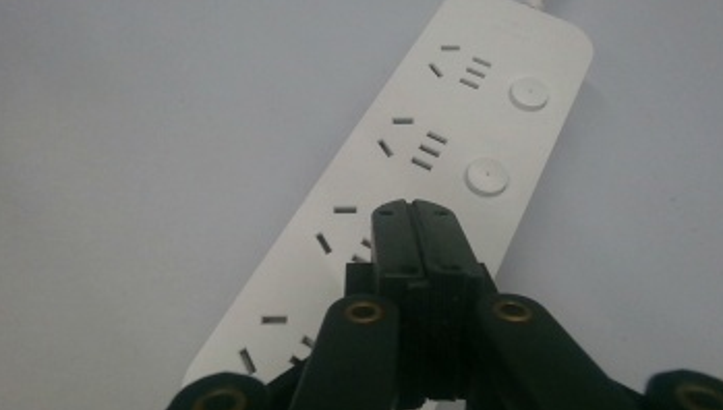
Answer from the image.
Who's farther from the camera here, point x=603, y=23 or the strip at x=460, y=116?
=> point x=603, y=23
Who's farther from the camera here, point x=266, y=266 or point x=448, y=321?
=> point x=266, y=266
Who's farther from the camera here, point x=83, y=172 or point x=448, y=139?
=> point x=83, y=172
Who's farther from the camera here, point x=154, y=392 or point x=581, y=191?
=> point x=581, y=191
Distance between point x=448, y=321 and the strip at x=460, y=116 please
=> 111 mm
